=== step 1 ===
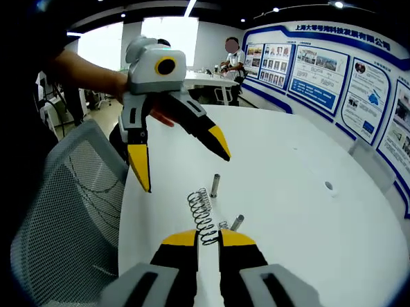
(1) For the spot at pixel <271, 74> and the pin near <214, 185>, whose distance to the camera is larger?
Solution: the spot at pixel <271, 74>
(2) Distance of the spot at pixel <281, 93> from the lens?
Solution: approximately 261.2 centimetres
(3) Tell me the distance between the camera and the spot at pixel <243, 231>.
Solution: approximately 23.5 centimetres
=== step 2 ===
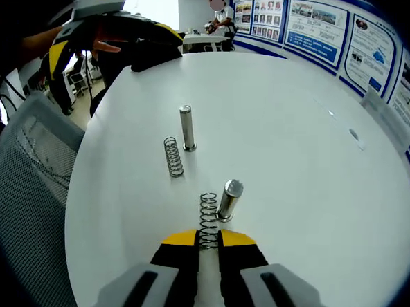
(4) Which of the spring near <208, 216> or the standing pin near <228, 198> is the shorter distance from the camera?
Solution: the standing pin
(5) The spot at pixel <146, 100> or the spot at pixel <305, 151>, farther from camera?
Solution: the spot at pixel <146, 100>
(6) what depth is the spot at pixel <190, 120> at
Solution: approximately 14.7 centimetres
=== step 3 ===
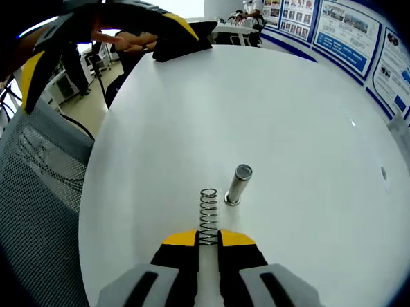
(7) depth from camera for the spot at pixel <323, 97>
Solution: approximately 27.5 centimetres
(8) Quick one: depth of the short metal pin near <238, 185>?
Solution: approximately 9.9 centimetres
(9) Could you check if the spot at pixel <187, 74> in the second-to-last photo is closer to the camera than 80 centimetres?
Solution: yes
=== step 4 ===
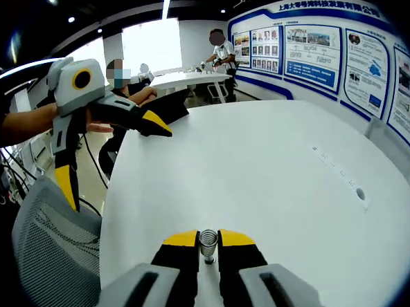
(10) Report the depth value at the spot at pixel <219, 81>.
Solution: approximately 214.5 centimetres
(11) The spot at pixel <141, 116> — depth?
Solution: approximately 18.0 centimetres
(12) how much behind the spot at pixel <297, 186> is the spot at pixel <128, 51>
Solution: approximately 279.1 centimetres
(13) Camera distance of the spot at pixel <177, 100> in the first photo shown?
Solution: approximately 19.2 centimetres
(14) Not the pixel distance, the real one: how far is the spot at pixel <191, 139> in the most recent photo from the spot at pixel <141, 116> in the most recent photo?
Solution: approximately 26.9 centimetres
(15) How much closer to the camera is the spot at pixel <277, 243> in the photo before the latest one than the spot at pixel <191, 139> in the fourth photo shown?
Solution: 33.6 centimetres
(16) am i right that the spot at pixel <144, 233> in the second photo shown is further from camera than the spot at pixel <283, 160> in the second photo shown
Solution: no
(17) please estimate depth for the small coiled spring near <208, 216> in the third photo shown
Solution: approximately 12.9 centimetres
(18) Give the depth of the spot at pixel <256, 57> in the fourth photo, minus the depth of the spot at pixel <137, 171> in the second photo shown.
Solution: 255.2 centimetres
